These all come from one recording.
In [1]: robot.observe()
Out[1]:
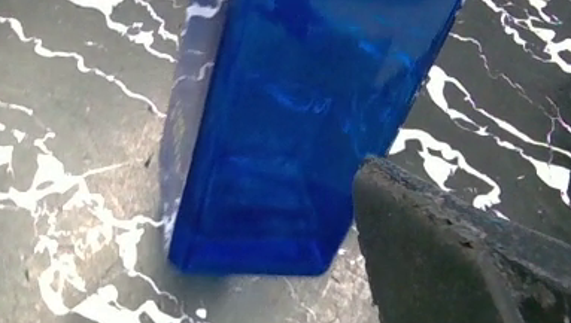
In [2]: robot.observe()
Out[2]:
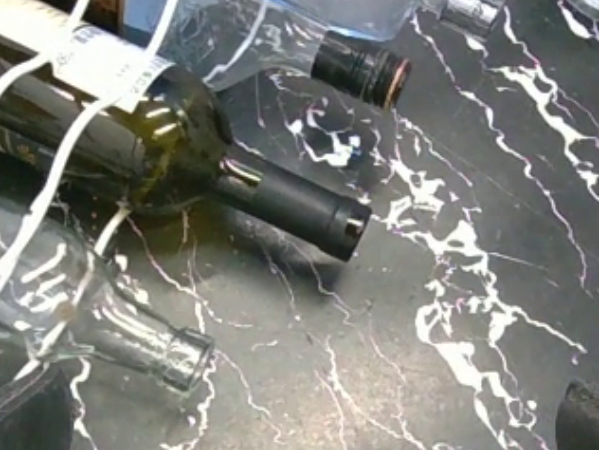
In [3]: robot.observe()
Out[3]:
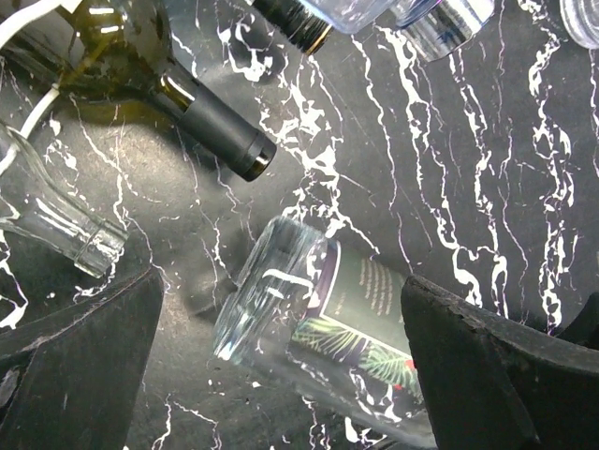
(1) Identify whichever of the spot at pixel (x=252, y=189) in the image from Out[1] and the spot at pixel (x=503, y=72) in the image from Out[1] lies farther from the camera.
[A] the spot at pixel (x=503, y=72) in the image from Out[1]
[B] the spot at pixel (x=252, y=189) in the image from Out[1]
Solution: [A]
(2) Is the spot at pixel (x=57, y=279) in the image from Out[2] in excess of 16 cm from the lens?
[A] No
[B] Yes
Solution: [B]
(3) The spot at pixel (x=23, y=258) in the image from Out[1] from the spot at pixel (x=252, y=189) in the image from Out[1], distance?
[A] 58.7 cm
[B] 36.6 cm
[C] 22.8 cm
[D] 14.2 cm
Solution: [D]
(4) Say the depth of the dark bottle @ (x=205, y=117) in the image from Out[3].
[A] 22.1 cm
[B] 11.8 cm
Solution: [A]
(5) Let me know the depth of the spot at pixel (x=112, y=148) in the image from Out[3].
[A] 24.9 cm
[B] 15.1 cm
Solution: [A]
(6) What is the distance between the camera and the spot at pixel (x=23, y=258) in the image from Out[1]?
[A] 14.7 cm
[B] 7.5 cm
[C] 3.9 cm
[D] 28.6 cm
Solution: [D]
